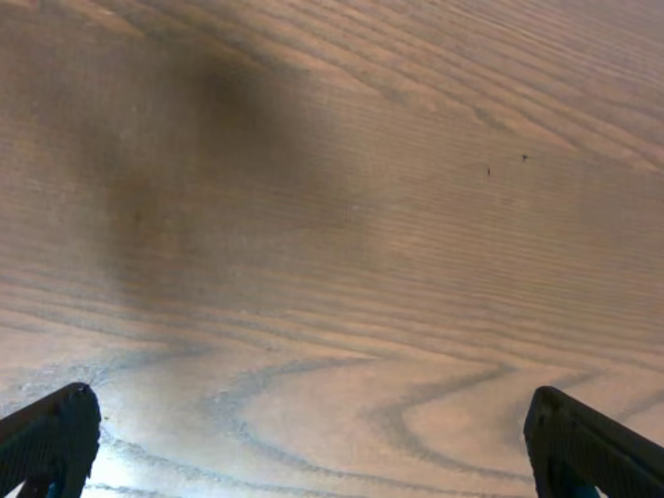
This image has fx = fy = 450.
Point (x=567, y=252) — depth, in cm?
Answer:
36.8 centimeters.
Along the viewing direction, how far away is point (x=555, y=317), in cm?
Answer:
35.6 centimeters.
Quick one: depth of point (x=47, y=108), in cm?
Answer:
24.3 centimeters.
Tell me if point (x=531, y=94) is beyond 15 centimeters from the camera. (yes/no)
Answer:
Yes.
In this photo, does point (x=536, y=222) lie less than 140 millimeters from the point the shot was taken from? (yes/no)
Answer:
No.
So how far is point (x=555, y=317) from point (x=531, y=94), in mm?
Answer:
179 millimeters.
